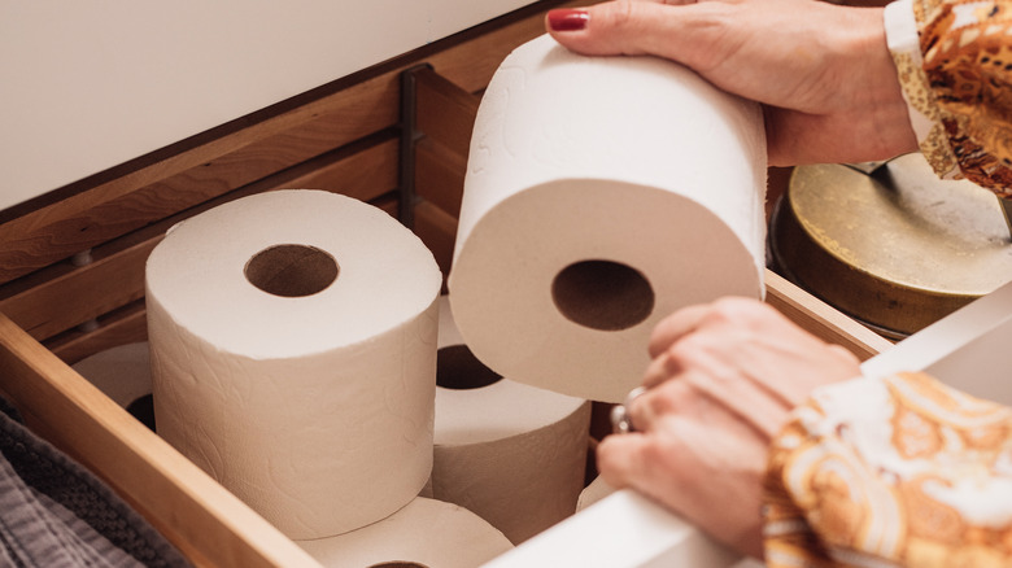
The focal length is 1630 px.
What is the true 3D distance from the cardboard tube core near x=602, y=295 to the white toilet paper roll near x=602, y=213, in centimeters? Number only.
7.0

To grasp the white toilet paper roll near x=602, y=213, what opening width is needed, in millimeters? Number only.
116

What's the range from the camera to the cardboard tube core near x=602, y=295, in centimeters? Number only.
62.2

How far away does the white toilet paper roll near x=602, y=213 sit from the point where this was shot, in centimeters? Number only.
55.8

